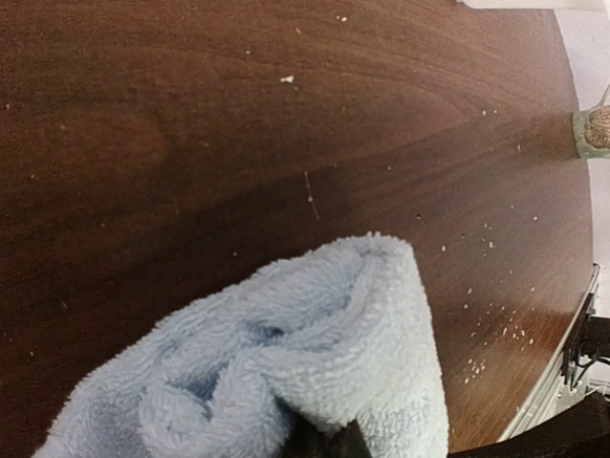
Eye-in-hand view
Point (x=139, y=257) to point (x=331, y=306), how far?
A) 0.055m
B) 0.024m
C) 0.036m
A) 0.055m
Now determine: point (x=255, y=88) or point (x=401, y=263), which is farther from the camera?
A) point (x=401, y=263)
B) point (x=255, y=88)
B) point (x=255, y=88)
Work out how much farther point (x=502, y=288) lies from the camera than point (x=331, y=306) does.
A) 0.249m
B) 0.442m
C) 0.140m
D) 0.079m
C) 0.140m
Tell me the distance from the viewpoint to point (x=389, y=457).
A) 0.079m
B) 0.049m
A) 0.079m
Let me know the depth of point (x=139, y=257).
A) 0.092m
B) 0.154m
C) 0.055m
A) 0.092m
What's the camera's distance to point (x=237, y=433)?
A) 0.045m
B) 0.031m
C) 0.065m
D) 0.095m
C) 0.065m
